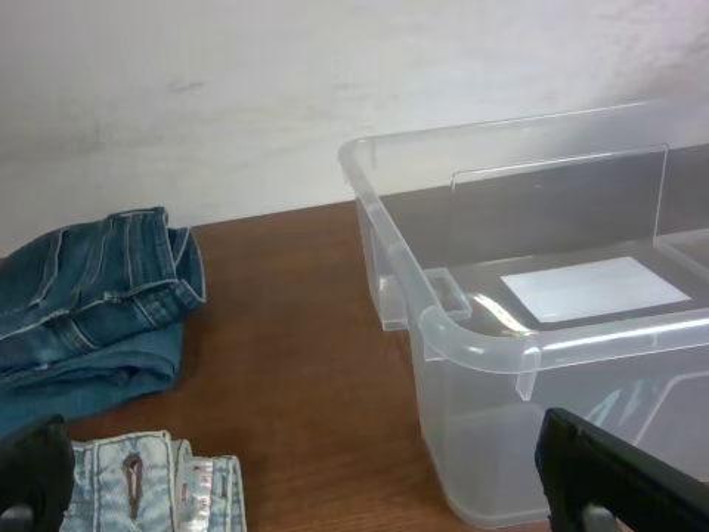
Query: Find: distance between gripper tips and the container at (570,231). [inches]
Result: 17.0
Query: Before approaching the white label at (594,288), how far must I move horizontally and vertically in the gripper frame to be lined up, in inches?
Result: right: 9.5, then down: 4.8
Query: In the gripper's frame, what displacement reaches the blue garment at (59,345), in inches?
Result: left: 7.0, then down: 5.0, then forward: 8.3
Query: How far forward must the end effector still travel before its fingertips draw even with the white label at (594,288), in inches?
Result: 11.2
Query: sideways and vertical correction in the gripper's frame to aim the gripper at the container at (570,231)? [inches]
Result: right: 9.6, then down: 3.7
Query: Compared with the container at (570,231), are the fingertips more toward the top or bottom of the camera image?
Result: bottom
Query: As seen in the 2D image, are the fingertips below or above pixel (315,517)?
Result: above
